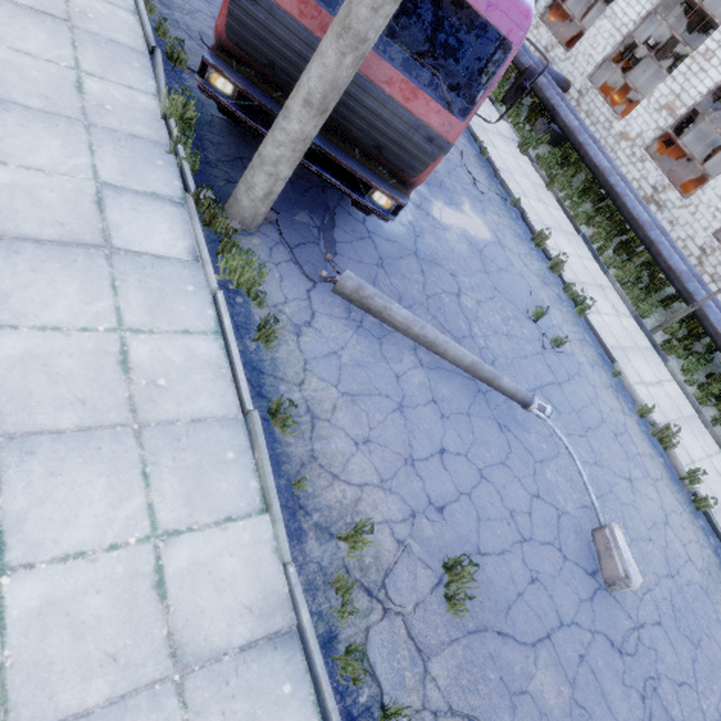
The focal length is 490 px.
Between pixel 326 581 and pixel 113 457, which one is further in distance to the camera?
pixel 326 581

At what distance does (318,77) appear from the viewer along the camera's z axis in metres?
4.88

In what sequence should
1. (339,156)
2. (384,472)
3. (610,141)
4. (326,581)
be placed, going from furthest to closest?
(610,141)
(339,156)
(384,472)
(326,581)

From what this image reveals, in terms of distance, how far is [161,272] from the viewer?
5.42 meters

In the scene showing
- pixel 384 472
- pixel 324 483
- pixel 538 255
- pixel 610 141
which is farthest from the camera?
pixel 610 141

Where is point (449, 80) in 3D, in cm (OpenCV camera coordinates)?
(123, -382, 664)

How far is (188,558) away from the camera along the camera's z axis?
158 inches

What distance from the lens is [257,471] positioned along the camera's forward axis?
15.7ft

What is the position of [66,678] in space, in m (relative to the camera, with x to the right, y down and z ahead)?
(-1.92, 2.08, 3.26)

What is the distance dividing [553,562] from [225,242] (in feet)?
19.1

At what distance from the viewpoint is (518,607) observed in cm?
562

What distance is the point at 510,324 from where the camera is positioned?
9.17 metres

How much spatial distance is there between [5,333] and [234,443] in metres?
2.12

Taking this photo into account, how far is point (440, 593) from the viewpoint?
514 centimetres

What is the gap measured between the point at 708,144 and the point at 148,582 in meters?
65.3

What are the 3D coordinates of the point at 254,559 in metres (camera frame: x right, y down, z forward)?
(-0.91, 1.72, 4.24)

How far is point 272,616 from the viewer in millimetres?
4070

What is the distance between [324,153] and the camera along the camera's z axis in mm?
6091

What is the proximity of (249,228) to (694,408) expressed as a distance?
11.8 m

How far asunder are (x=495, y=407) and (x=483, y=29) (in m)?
5.43

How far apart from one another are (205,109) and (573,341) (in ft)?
26.9

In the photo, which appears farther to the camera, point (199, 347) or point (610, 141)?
point (610, 141)

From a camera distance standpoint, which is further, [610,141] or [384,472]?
[610,141]
